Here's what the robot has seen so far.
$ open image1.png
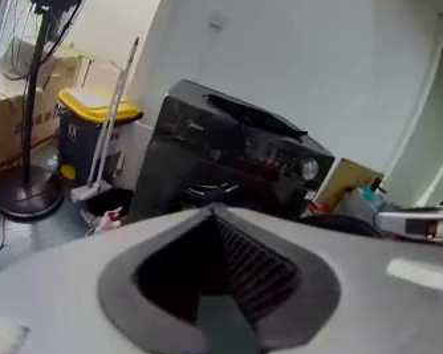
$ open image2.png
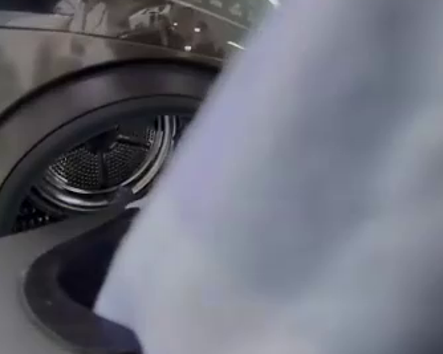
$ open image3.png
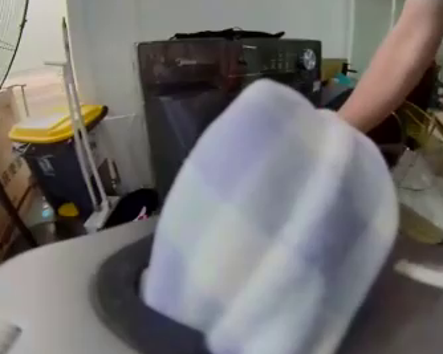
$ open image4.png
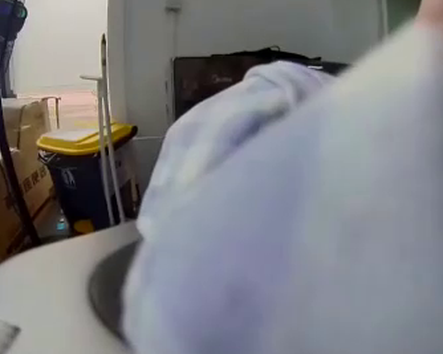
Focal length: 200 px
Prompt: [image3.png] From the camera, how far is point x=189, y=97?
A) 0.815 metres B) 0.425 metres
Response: B

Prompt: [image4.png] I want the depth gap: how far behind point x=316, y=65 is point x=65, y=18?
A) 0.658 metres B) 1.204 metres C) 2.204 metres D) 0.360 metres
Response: D

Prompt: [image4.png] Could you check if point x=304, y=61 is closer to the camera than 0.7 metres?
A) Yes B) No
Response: A

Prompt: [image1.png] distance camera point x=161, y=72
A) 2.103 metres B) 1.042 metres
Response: B

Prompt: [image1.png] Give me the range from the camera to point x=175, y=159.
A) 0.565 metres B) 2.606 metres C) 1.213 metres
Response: A

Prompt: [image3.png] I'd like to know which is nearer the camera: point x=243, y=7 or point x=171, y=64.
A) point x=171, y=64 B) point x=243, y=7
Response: A

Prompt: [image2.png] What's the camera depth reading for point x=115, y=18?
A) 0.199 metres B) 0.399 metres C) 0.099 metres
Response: C

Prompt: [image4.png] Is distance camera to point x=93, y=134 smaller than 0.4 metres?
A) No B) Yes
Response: A

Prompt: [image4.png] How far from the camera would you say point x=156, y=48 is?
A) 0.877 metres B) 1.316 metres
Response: A

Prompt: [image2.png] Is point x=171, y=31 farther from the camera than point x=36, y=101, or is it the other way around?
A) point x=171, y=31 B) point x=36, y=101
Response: A

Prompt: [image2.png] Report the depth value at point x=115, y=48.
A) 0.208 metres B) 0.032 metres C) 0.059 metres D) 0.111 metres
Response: D

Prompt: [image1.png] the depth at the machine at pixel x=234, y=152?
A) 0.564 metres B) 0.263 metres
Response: A

